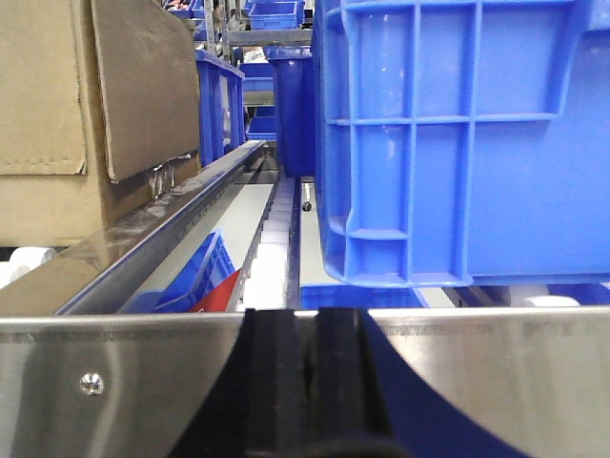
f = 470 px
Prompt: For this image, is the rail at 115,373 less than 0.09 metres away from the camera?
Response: no

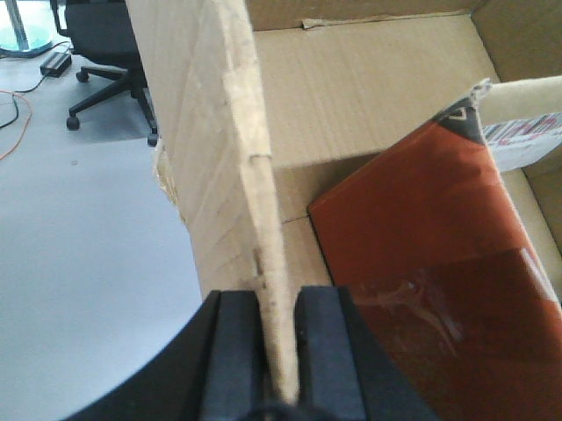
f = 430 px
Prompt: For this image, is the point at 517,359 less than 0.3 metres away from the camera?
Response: yes

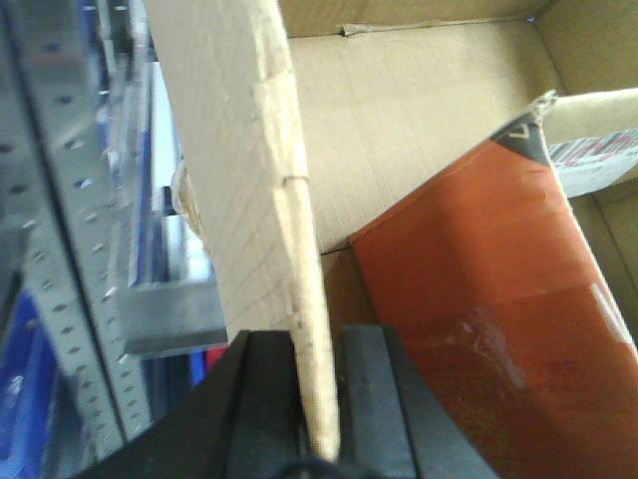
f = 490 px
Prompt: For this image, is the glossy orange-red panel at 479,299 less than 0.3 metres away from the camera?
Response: yes

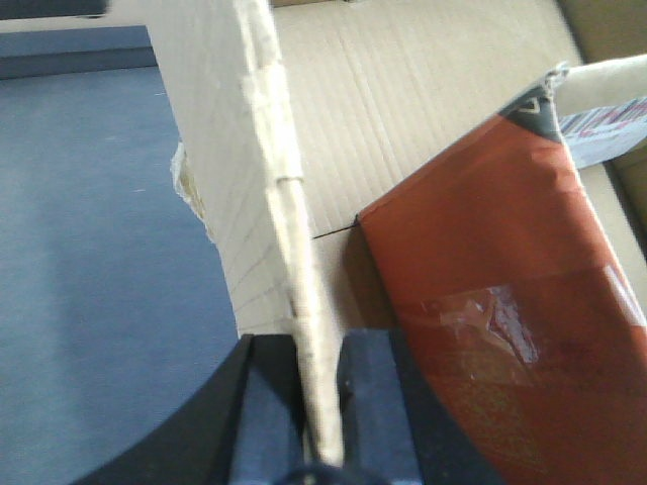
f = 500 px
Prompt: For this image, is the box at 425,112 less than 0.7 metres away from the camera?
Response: yes

